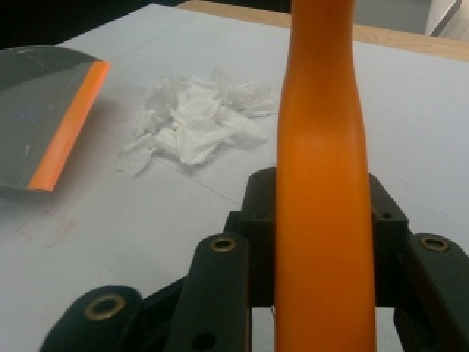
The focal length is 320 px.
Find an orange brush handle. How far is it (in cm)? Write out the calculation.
Location: (323, 231)
Edge pixels: (277, 175), (367, 175)
Size in the image = 367 - 277 = 90 px
True size ~ 2.2 cm
Distance = focal length * true size / size in the image = 320 * 2.2 / 90 = 7.8 cm
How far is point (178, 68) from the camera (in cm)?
42.3
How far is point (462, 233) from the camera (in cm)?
21.3
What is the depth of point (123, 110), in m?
0.363
